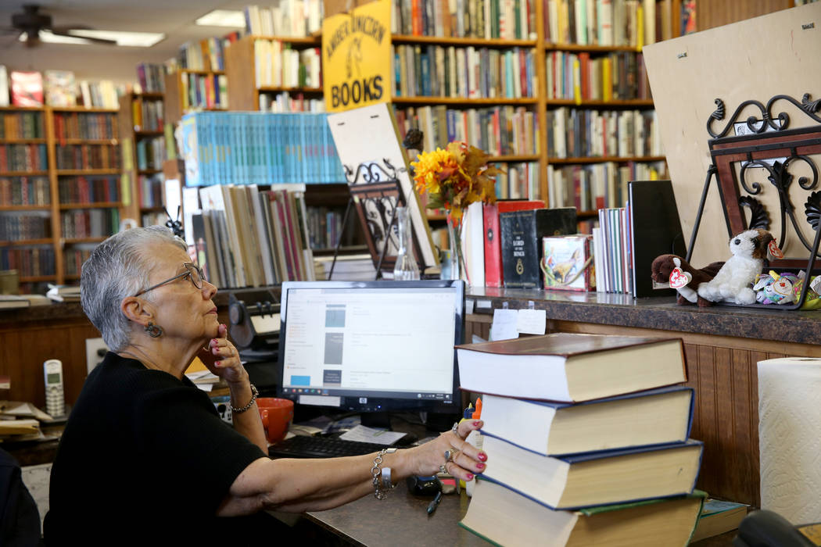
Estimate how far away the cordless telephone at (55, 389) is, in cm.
264.3
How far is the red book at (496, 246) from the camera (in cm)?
221.5
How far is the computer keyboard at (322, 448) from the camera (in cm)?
180.4
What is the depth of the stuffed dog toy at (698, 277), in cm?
151.3
